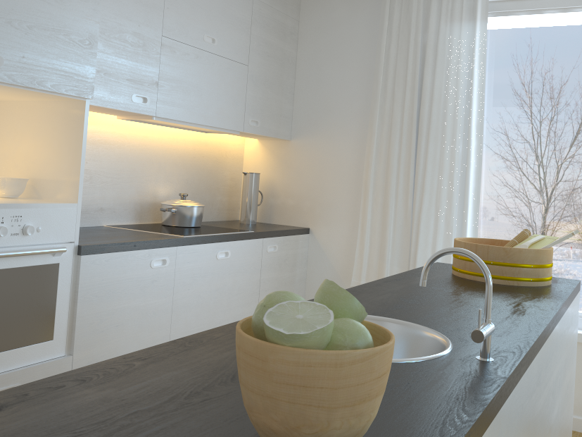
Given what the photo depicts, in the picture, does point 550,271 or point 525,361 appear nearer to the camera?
point 525,361

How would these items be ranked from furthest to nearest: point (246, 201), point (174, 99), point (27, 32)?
point (246, 201)
point (174, 99)
point (27, 32)

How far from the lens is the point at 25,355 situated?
244cm

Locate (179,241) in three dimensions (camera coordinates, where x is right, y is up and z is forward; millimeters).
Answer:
(-551, -111, 3128)

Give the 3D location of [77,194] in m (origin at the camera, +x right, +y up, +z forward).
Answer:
(-0.87, 0.10, 2.57)

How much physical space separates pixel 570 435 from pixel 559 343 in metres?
0.81

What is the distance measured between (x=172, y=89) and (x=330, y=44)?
1.41 m

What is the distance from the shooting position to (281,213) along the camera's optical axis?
14.6 feet

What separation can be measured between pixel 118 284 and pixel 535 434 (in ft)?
6.06

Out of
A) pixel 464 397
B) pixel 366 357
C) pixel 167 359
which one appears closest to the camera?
pixel 366 357

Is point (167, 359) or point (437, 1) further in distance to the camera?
point (437, 1)

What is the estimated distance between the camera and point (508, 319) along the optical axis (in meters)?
1.67

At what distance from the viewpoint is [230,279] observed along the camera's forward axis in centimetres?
355

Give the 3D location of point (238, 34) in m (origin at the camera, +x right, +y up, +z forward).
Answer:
(-0.32, 1.12, 3.72)

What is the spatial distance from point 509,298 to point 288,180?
8.40 ft

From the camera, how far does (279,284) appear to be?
4037mm

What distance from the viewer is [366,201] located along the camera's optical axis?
159 inches

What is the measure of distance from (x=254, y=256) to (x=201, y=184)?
74 cm

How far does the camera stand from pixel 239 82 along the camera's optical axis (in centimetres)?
378

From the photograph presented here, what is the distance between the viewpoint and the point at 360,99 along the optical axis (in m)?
4.12

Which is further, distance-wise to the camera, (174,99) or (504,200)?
(504,200)

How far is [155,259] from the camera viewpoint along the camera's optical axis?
2988 mm

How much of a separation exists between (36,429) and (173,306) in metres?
2.35
